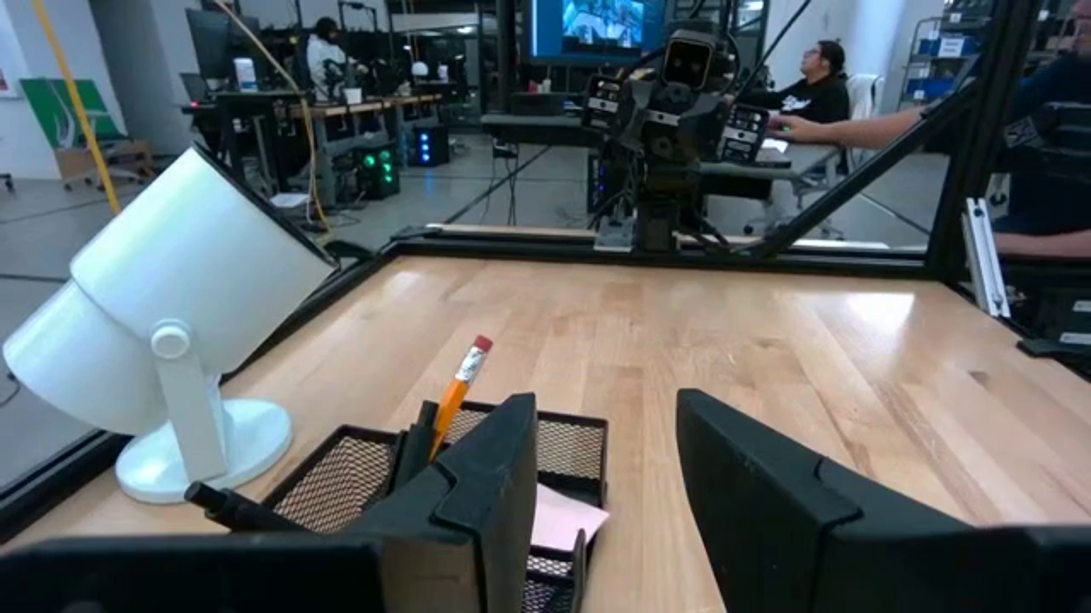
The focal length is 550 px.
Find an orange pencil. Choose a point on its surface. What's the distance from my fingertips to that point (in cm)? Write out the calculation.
Where the fingertips would meet: at (601, 408), depth: about 11.0 cm
Orange pencil: at (459, 383), depth: about 21.1 cm
Ahead = object depth - fingertip depth = 21.1 - 11.0 = 10.1 cm
Right of the fingertips: about -4.5 cm
Down from the fingertips: about 0.8 cm
Straight-line distance = sqrt(ahead^2 + right^2 + down^2) = sqrt(10.1^2 + (-4.5)^2 + 0.8^2) = 11.1 cm
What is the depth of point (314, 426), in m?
0.41
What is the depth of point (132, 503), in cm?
33.4
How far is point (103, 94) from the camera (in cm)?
471.8
